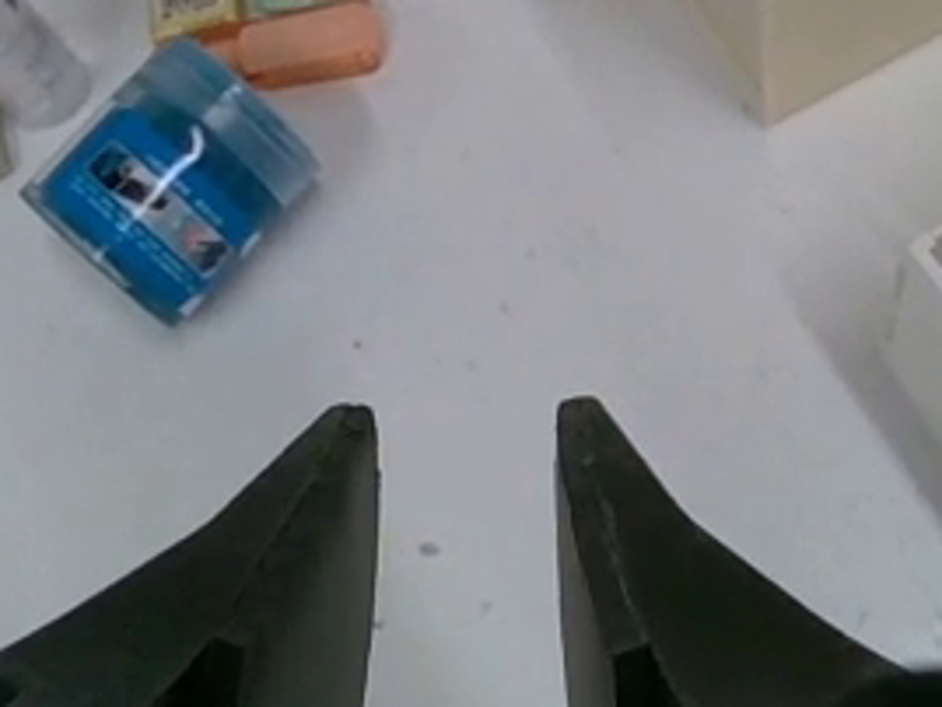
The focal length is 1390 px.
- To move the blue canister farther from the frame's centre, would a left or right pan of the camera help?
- Right
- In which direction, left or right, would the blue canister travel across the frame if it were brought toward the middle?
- Right
